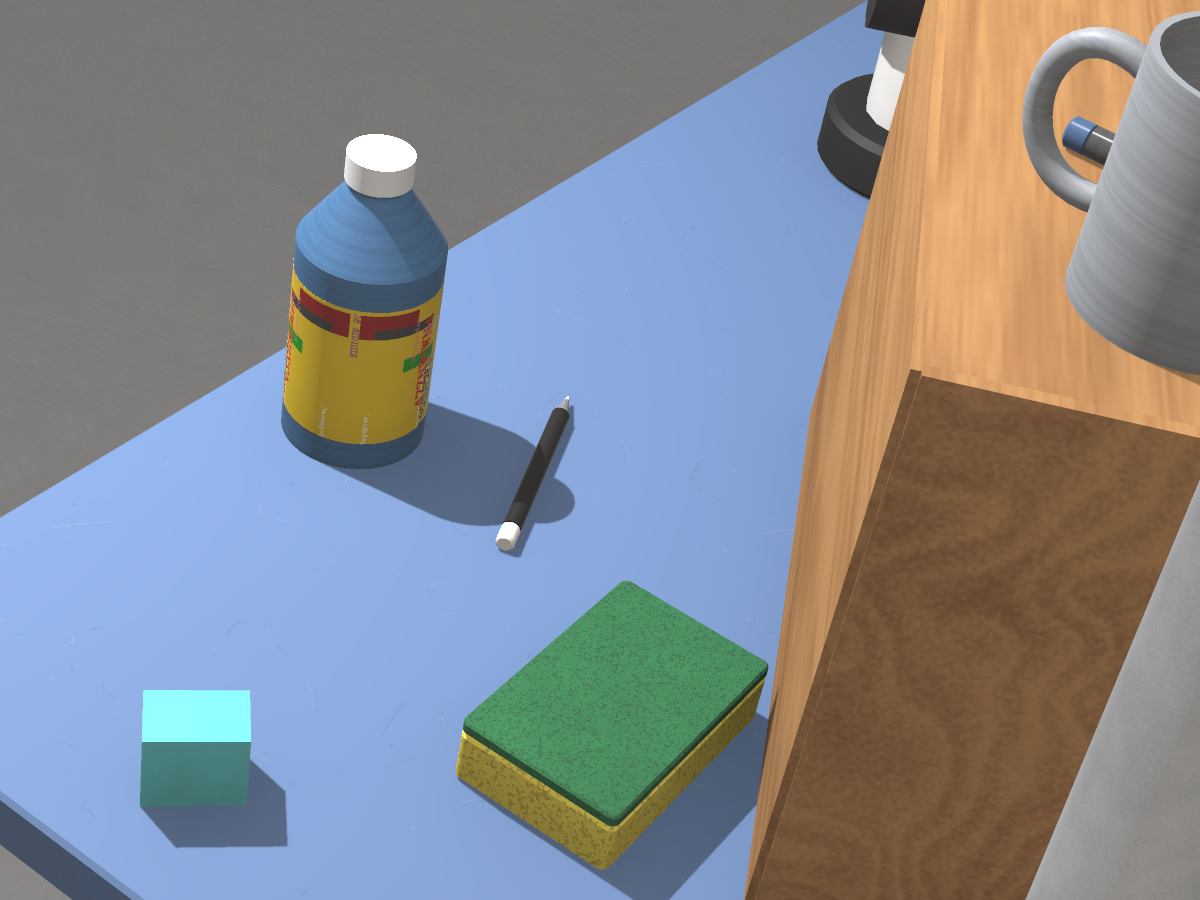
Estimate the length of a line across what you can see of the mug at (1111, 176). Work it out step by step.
Real size ≈ 9.9 cm
Opposite edges: (1111, 28), (1111, 341)
Size in the image = 341 - 28 = 313 px
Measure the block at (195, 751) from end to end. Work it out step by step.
Real size ≈ 4.4 cm
Opposite edges: (195, 690), (195, 805)
Size in the image = 805 - 690 = 115 px
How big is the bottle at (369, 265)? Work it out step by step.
Real size ≈ 15.6 cm
Opposite edges: (351, 468), (381, 135)
Size in the image = sqrt((381 - 351)^2 + (468 - 135)^2) = 334 px
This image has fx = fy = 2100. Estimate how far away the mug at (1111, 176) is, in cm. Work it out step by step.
Depth = focal length * real size / size in the image = 2100 * 9.9 / 313 = 66.4 cm
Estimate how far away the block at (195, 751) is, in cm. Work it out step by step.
Depth = focal length * real size / size in the image = 2100 * 4.4 / 115 = 80.3 cm
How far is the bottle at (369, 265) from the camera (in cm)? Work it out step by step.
Depth = focal length * real size / size in the image = 2100 * 15.6 / 334 = 98.1 cm
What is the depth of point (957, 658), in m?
0.703
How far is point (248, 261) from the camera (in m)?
2.546
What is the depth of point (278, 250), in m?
2.573
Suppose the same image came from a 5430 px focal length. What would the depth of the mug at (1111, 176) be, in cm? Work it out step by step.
Depth = focal length * real size / size in the image = 5430 * 9.9 / 313 = 171.7 cm
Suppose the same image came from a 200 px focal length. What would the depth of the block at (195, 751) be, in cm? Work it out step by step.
Depth = focal length * real size / size in the image = 200 * 4.4 / 115 = 7.7 cm
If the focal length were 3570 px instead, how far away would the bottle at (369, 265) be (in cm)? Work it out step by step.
Depth = focal length * real size / size in the image = 3570 * 15.6 / 334 = 166.7 cm
